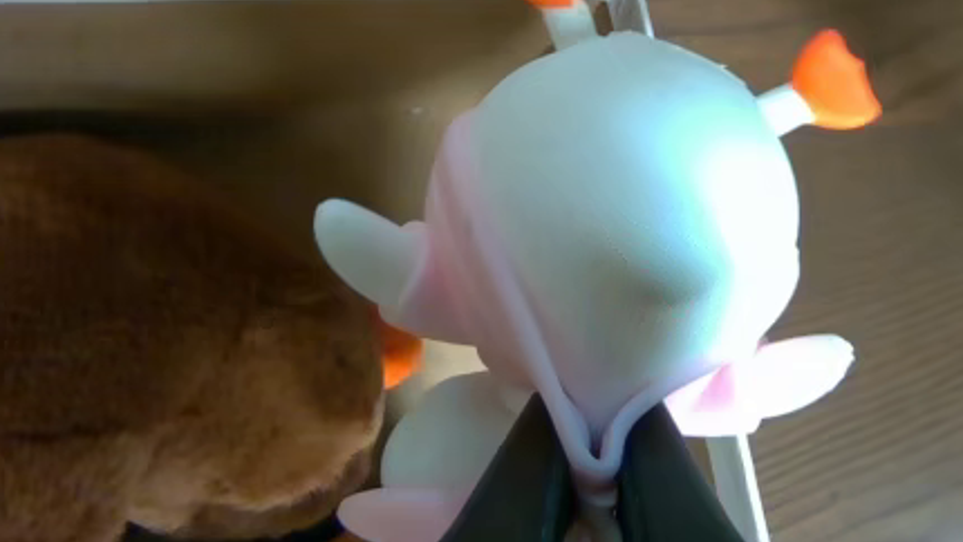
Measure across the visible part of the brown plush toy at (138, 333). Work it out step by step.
Physical size: about 7.2 cm
Edge pixels: (138, 153), (138, 522)
Size in pixels = 522 - 153 = 369 px
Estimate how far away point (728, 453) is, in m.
0.154
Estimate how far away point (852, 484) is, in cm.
28.9
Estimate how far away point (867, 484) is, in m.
0.292
